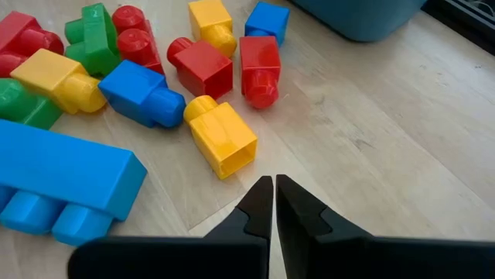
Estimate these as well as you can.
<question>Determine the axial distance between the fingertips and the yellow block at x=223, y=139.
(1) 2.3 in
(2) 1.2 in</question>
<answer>1</answer>
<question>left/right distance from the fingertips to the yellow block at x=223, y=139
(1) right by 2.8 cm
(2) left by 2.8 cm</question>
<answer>2</answer>
